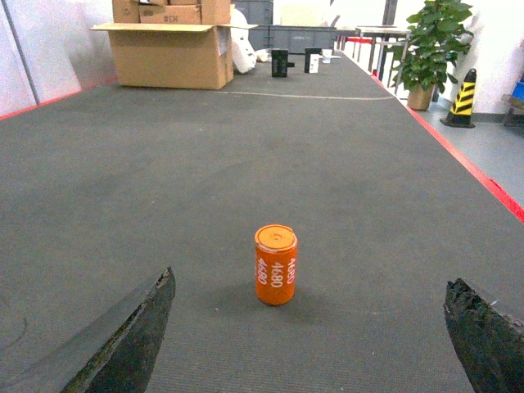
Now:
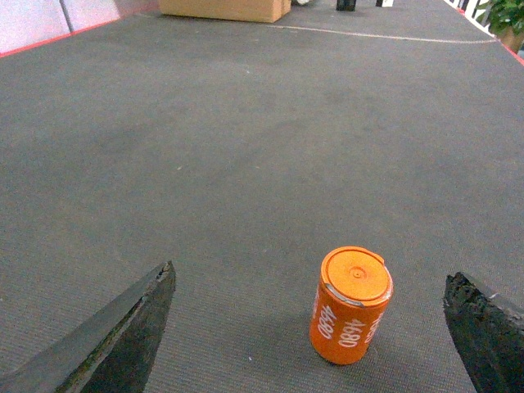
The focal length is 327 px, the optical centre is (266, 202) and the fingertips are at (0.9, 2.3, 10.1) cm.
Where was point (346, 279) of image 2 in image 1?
[270, 240]
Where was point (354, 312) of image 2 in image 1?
[275, 257]
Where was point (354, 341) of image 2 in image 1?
[280, 281]
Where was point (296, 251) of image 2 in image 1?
[245, 247]
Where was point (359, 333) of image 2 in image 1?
[281, 274]
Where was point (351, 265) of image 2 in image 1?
[273, 233]
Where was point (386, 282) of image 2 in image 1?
[293, 239]
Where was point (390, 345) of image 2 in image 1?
[309, 291]
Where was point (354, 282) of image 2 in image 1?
[274, 241]
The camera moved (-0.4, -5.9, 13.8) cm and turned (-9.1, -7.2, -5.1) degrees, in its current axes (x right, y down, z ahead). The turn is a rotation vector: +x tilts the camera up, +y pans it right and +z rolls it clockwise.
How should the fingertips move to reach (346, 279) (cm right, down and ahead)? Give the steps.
Same point in image 1: (270, 240)
Lens distortion: small
With the camera's turn undone = (270, 240) rotated by (9.1, 7.2, 5.1) degrees = (310, 190)
Shift in y = 190 - 279 = -89 px
Pixels from centre = 190 - 202 = -12 px
Depth = (focal length * move down - pixels from centre * move ahead) / shift = (327 * (-5.9) - (-12) * 13.8) / (-89) = (-1929.3 - (-165.6)) / (-89) = -1763.7 / (-89) = 19.8 cm
Right of the camera = (x - centre x) * depth / focal length = (346 - 266) * 19.8 / 327 = 4.8 cm
Down from the camera = (y - centre y) * depth / focal length = (279 - 202) * 19.8 / 327 = 4.7 cm
Offset = (right, down, depth) - fingertips = (4.8, 4.7, 19.8) - (0.9, 2.3, 10.1) = (3.9, 2.4, 9.7) cm
Is that point where the fingertips would close? no
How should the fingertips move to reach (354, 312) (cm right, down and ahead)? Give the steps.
Same point in image 1: (275, 257)
Lens distortion: small
With the camera's turn undone = (275, 257) rotated by (9.1, 7.2, 5.1) degrees = (313, 207)
Shift in y = 207 - 312 = -105 px
Pixels from centre = 207 - 202 = 5 px
Depth = (focal length * move down - pixels from centre * move ahead) / shift = (327 * (-5.9) - 5 * 13.8) / (-105) = (-1929.3 - 69) / (-105) = -1998.3 / (-105) = 19.0 cm
Right of the camera = (x - centre x) * depth / focal length = (354 - 266) * 19.0 / 327 = 5.1 cm
Down from the camera = (y - centre y) * depth / focal length = (312 - 202) * 19.0 / 327 = 6.4 cm
Offset = (right, down, depth) - fingertips = (5.1, 6.4, 19.0) - (0.9, 2.3, 10.1) = (4.2, 4.1, 8.9) cm
Is that point where the fingertips would close? no
